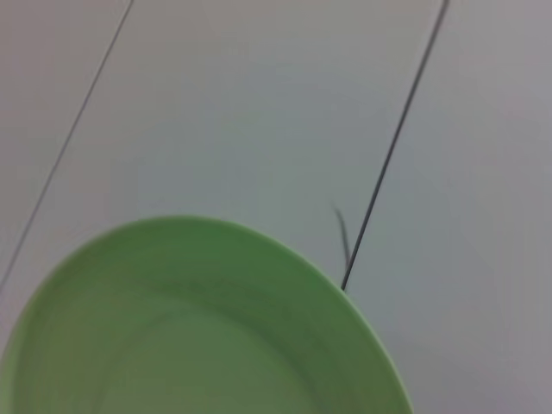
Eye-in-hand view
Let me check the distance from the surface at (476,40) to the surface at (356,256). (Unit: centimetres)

I get 24.4 centimetres.

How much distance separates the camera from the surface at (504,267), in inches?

Maybe 17.9 inches.

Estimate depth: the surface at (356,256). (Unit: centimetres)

The surface at (356,256) sits about 49.7 centimetres away.

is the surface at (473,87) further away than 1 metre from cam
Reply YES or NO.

NO

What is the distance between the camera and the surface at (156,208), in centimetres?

I'd say 58.0 centimetres.

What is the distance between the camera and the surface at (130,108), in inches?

Approximately 24.8 inches.

